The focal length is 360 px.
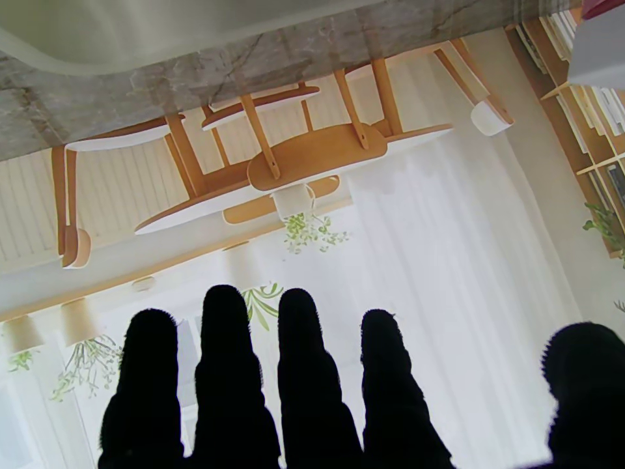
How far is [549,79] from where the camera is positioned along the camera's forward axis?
1.548ft

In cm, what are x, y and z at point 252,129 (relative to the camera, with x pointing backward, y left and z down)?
(-45.2, 7.5, -13.1)

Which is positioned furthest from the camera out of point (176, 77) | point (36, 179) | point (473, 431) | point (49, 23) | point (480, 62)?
point (480, 62)

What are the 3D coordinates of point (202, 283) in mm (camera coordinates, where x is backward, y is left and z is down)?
(-426, 129, 57)

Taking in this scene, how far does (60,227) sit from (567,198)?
24.59 inches

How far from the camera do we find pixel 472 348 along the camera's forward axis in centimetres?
40.9

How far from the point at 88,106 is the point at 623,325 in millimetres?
654

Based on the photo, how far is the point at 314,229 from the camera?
1.404ft

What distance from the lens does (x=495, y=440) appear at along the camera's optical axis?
0.395 m

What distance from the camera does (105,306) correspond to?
42.9cm

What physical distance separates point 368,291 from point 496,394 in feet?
0.629

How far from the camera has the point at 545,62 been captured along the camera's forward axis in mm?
477

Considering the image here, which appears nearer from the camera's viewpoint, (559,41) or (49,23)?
(49,23)

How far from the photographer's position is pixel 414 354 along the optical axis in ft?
1.335

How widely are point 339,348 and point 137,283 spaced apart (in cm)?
25.0

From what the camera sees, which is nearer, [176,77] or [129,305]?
[176,77]

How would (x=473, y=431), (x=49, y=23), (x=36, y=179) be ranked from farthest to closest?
(x=36, y=179)
(x=473, y=431)
(x=49, y=23)

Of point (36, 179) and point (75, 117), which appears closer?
point (75, 117)

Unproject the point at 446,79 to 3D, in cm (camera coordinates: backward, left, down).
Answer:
(-47.1, -18.2, -20.8)

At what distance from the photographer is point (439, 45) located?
0.479 m

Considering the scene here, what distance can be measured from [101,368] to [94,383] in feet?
0.058

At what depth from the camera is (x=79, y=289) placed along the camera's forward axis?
42.8 cm

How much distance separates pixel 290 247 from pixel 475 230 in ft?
0.752
